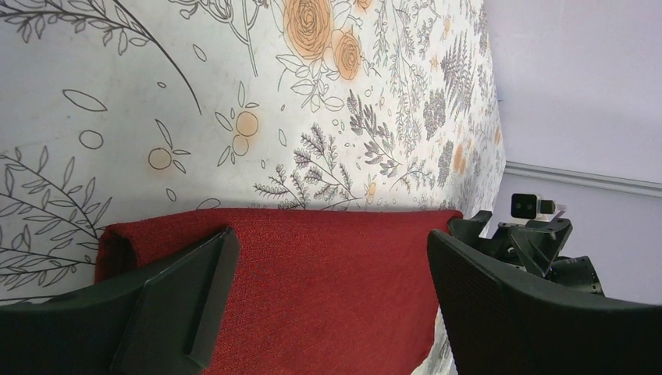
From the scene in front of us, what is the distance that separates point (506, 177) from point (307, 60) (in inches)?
36.57

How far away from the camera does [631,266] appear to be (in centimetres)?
77.9

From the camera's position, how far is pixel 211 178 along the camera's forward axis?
140mm

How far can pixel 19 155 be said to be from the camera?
8.8 centimetres

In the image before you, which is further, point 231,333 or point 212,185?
point 231,333

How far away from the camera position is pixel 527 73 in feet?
1.76

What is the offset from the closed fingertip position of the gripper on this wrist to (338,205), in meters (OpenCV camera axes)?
(0.006, -0.009, 0.079)

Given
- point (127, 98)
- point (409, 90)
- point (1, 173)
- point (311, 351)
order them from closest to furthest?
point (1, 173), point (127, 98), point (311, 351), point (409, 90)

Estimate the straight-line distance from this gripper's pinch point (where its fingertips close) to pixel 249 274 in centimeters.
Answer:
4.6

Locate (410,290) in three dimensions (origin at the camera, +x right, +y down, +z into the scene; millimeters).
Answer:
(91, 116, 394)

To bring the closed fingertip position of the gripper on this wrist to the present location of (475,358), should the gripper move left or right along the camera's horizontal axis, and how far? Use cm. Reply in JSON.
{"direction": "right", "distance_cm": 4.4}

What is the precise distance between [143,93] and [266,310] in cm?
12.3

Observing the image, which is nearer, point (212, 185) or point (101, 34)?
point (101, 34)

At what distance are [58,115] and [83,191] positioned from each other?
2.3 centimetres

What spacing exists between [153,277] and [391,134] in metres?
0.22

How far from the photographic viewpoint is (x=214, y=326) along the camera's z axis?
0.12 metres

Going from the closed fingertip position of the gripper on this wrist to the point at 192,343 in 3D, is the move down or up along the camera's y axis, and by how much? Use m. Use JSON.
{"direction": "down", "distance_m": 0.030}

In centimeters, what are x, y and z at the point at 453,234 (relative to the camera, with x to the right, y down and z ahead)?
(18.1, 6.5, 50.2)

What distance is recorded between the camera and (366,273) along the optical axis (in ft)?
0.93

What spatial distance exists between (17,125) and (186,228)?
2.31 inches

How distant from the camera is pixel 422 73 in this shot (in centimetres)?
30.3

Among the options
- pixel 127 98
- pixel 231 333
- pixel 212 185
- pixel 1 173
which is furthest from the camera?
pixel 231 333

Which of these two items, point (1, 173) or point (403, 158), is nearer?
point (1, 173)

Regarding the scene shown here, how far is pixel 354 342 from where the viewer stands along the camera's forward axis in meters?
0.29

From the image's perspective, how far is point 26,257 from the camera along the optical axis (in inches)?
3.70

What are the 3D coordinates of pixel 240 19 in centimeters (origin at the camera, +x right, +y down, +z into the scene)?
(-3.8, -7.0, 13.6)

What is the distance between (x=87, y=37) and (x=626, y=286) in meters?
1.05
